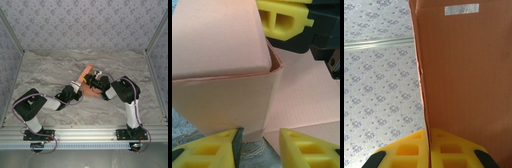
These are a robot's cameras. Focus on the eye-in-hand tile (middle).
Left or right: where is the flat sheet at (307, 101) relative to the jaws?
right

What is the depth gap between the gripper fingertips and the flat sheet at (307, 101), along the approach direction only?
7.1 centimeters

